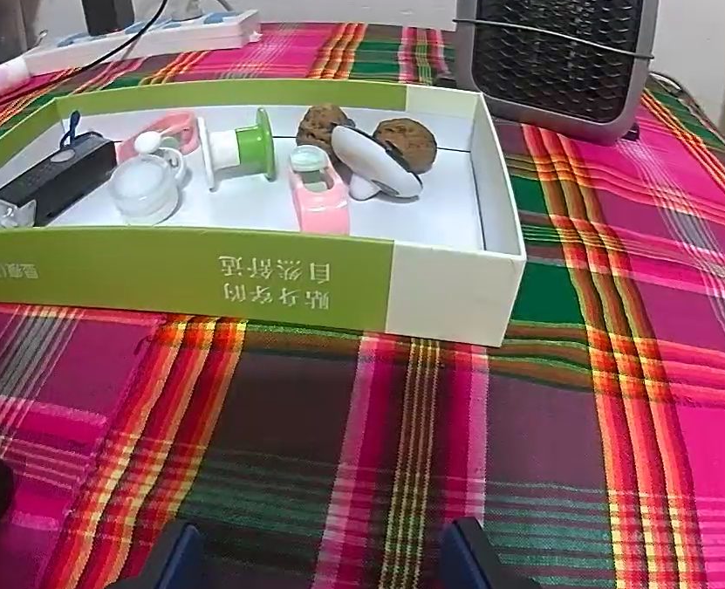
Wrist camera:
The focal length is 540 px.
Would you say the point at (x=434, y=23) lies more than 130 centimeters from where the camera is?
No

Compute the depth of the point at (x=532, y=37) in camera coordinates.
~27.4 centimeters

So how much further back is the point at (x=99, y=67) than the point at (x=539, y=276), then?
~24.2 centimeters

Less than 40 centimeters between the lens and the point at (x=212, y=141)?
Yes

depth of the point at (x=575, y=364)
~16.4 centimeters

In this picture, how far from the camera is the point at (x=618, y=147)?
~31.2 centimeters

